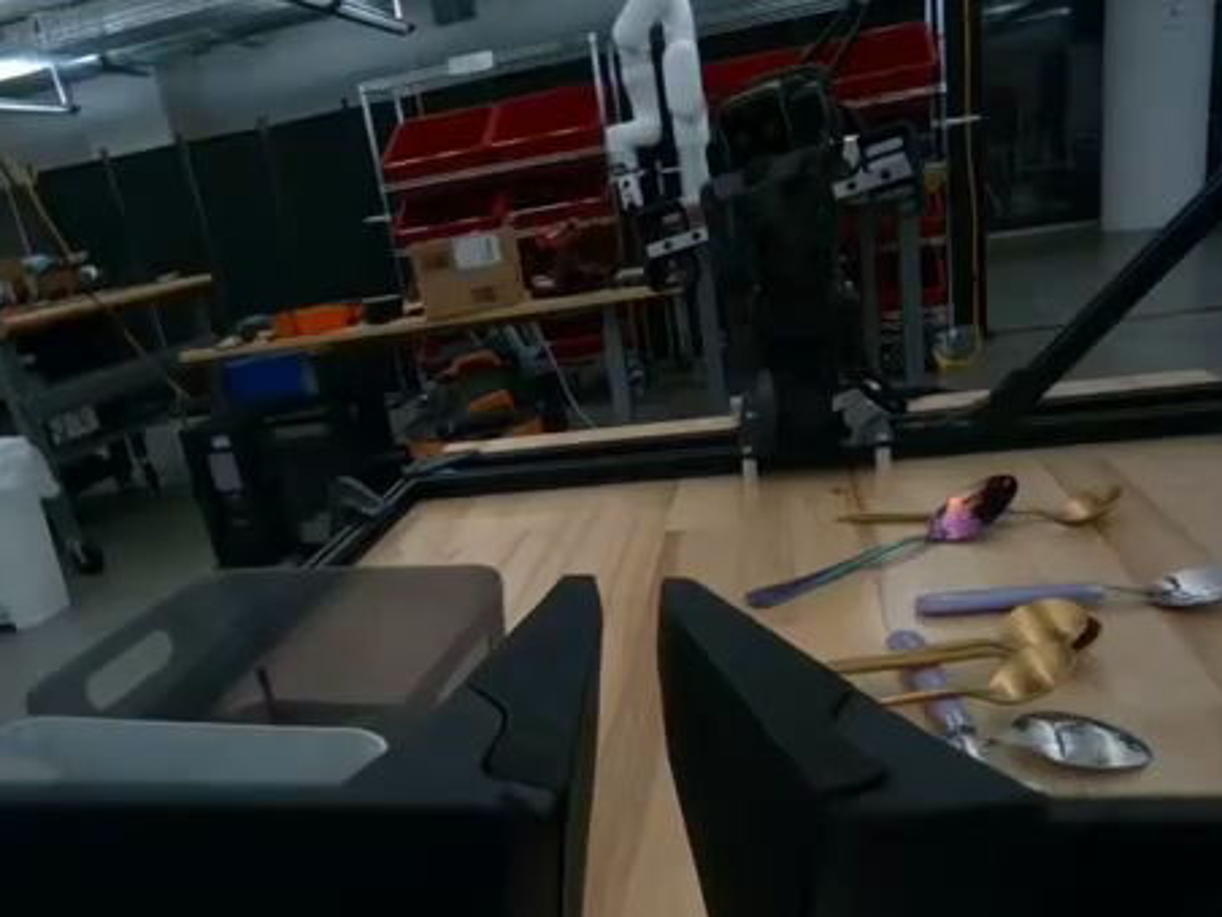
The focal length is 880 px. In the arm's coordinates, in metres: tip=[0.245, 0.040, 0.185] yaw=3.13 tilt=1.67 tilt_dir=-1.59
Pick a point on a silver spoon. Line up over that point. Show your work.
Silver spoon: pixel (1077, 739)
Where the gripper would land: below the image
Gap right in the image ~ 0.177 m
Gap up in the image ~ 0.220 m
Image right, in the arm's axes = (cos(yaw), sin(yaw)) = (cos(3.13), sin(3.13)) = (-1.000, 0.012)
Image up, in the arm's axes = (-sin(yaw), cos(yaw)) = (-0.012, -1.000)
Move = gap right * image right + gap up * image up = 0.177 * (-1.000, 0.012) + 0.220 * (-0.012, -1.000) = (-0.180, -0.218) m
Goal = tip + move = (0.245, 0.040) + (-0.180, -0.218) = (0.065, -0.178) m
Distance to move = sqrt((-0.180)**2 + (-0.218)**2) = 0.283 m
Lined up already (within 0.02 m)? 0.283 >= 0.02, so no
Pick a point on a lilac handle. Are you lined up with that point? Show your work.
Lilac handle: pixel (955, 601)
Where the gripper would land: below the image
Gap right in the image ~ 0.183 m
Gap up in the image ~ 0.353 m
Image right, in the arm's axes = (cos(yaw), sin(yaw)) = (cos(3.13), sin(3.13)) = (-1.000, 0.012)
Image up, in the arm's axes = (-sin(yaw), cos(yaw)) = (-0.012, -1.000)
Move = gap right * image right + gap up * image up = 0.183 * (-1.000, 0.012) + 0.353 * (-0.012, -1.000) = (-0.187, -0.351) m
Goal = tip + move = (0.245, 0.040) + (-0.187, -0.351) = (0.058, -0.311) m
Distance to move = sqrt((-0.187)**2 + (-0.351)**2) = 0.398 m
Lined up (within 0.02 m)? 0.398 >= 0.02, so no
